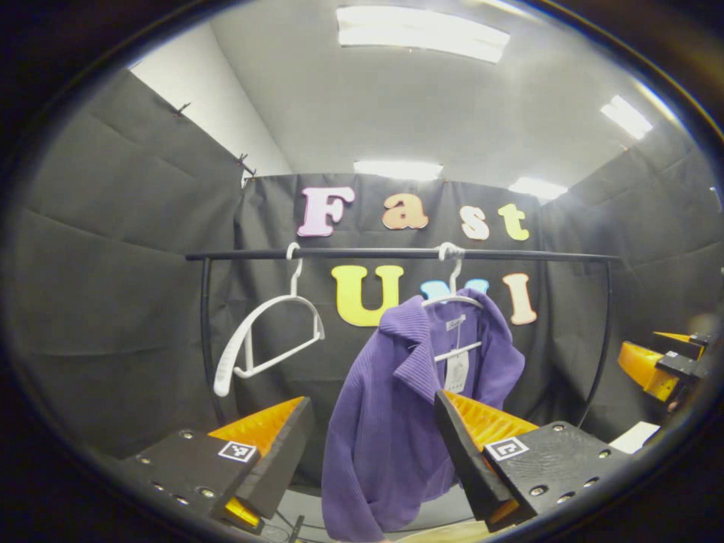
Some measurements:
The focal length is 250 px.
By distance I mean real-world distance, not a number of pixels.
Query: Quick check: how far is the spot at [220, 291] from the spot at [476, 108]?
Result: Looks like 264 cm.
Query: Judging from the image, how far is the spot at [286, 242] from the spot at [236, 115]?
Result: Best guess: 134 cm.
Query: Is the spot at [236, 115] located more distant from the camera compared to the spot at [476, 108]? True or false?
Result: false
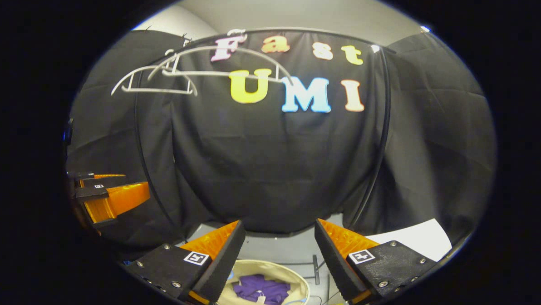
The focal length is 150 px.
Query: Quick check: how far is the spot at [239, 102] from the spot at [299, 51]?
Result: Looks like 69 cm.
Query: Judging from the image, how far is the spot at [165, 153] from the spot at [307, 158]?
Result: Best guess: 106 cm.
